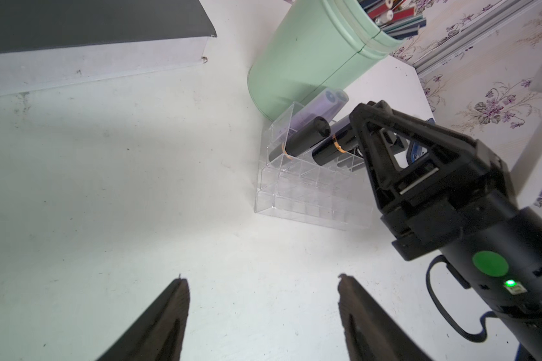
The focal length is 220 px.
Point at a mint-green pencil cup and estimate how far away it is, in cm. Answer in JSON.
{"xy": [328, 42], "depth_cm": 18.9}
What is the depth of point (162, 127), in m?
0.217
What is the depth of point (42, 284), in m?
0.146
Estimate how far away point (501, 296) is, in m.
0.125
